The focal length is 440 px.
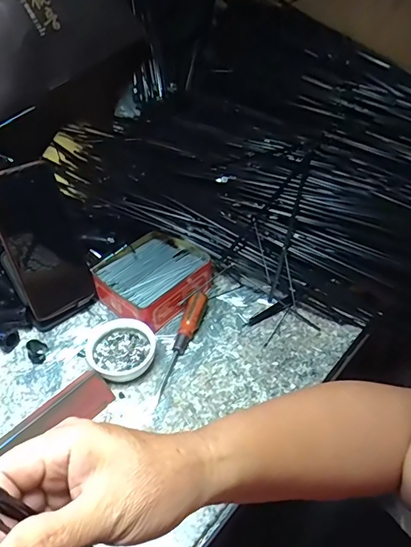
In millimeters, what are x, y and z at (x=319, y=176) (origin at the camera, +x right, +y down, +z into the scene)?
(153, -131, 588)

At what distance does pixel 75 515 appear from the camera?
20.0cm

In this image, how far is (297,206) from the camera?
0.562m

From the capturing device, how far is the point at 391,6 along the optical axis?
2.090 ft

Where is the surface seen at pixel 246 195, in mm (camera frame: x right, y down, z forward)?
(55, -105, 587)

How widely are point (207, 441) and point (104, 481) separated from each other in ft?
0.222

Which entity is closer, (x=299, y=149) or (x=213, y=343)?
(x=213, y=343)

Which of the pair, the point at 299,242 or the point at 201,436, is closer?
the point at 201,436

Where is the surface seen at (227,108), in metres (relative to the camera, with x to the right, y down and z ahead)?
(0.034, -0.254, 0.672)

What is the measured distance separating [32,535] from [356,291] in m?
0.456

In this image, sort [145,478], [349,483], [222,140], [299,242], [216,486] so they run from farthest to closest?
[222,140] → [299,242] → [349,483] → [216,486] → [145,478]

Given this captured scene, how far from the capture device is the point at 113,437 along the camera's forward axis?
0.743 ft

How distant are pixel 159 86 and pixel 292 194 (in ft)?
1.160

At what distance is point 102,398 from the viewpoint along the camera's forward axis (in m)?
0.448

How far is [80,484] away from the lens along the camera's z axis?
217mm

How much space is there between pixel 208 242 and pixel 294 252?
11.1 centimetres

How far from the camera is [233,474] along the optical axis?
0.253 m

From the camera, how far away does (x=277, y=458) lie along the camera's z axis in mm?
272

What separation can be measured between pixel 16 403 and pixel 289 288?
33.2 centimetres

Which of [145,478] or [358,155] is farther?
[358,155]

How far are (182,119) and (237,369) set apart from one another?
1.301 feet

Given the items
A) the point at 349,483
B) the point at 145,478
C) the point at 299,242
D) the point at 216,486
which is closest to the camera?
the point at 145,478

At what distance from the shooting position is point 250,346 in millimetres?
502
